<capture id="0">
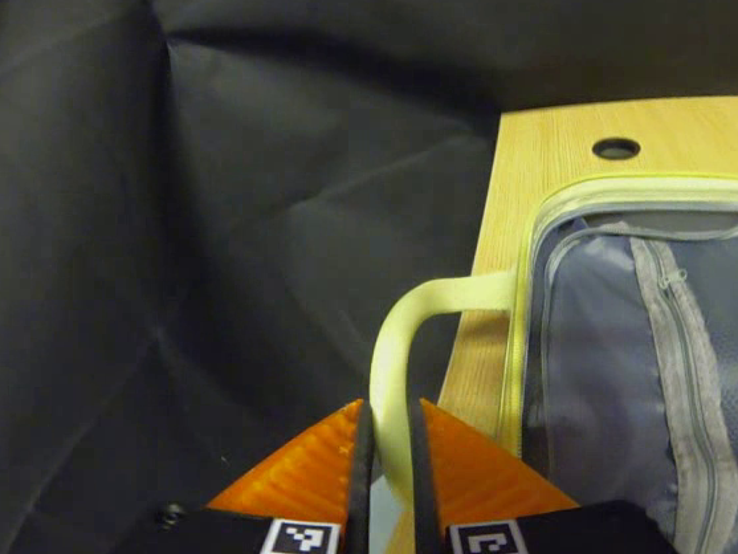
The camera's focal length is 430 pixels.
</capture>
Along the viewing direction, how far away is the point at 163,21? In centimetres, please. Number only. 45.9
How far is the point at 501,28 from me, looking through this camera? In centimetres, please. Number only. 42.2
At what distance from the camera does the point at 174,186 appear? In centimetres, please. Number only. 49.7
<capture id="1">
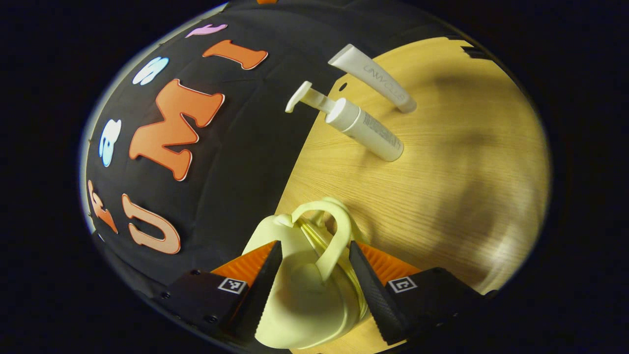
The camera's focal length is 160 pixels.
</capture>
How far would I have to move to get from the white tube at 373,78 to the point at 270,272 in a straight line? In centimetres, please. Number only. 29.1
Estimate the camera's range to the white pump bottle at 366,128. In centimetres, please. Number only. 18.9
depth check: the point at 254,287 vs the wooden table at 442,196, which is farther wooden table at 442,196
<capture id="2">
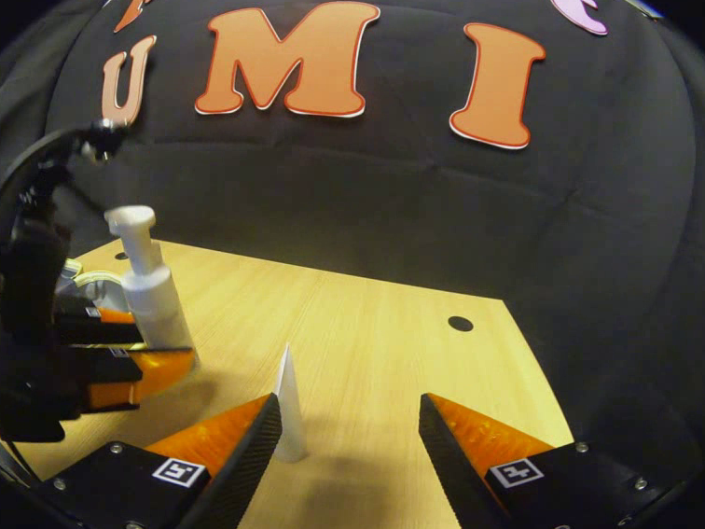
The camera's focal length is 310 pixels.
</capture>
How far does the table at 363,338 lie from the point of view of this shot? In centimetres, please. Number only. 49.5
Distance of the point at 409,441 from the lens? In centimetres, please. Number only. 30.4
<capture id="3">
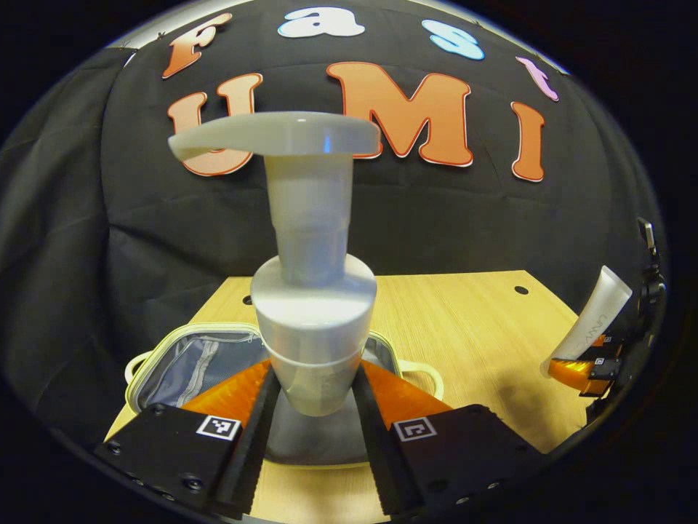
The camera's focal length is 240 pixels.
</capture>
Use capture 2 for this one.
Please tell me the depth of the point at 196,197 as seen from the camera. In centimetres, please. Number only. 62.9
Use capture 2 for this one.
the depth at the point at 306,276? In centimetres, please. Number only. 66.8
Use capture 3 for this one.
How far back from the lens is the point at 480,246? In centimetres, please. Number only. 72.1
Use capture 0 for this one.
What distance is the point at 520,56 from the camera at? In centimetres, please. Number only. 45.2
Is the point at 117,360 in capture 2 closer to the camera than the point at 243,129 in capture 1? Yep.
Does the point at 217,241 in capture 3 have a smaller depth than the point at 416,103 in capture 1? Nope.
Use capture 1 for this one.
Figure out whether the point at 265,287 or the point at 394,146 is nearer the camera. point at 265,287
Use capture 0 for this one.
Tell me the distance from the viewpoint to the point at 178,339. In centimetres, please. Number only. 51.0
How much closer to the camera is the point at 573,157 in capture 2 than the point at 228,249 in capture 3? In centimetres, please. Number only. 19.2
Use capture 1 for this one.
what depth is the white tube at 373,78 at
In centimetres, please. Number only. 17.7
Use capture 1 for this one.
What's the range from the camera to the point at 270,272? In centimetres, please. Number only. 9.7
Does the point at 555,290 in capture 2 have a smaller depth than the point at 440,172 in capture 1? Nope.
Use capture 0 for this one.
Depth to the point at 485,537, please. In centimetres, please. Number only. 6.9
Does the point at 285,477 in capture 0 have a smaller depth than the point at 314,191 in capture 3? Nope.
